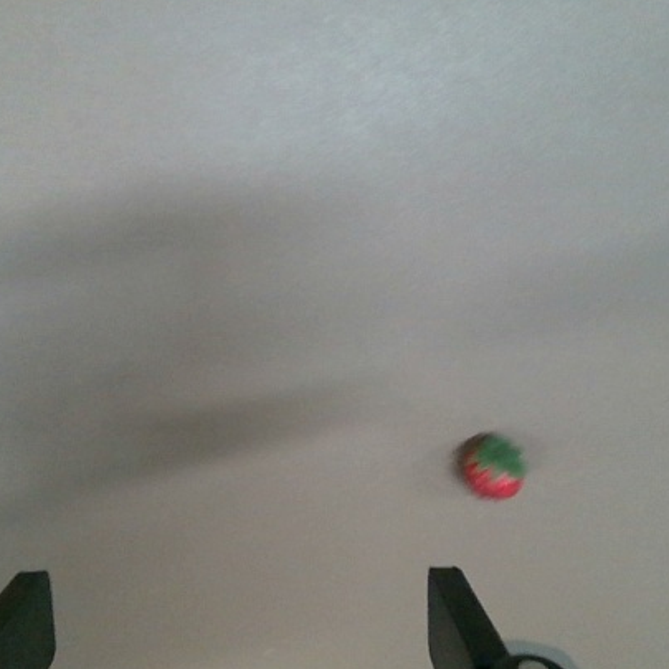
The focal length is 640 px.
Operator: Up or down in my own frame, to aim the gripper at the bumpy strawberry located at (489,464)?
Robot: down
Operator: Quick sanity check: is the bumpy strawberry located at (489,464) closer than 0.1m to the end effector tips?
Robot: no
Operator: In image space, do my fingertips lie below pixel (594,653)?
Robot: no
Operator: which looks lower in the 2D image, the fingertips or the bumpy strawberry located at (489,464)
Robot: the fingertips
